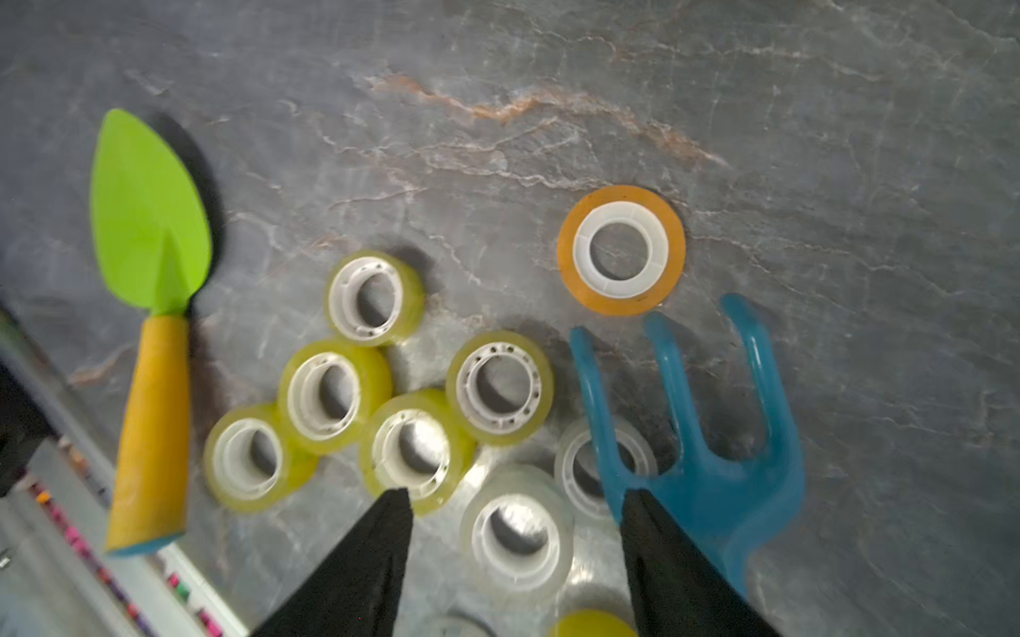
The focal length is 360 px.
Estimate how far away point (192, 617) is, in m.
0.191
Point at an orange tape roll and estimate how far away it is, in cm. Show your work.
Position in the image: (632, 206)
Opposite edges: (557, 250), (685, 250)
Span in pixels = 685 - 557 = 128 px
Physical span ≈ 5.4 cm
Distance from the camera = focal length × physical span / span in pixels = 360 × 5.4 / 128 = 15.2 cm
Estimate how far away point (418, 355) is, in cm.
17.5
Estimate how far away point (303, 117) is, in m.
0.193
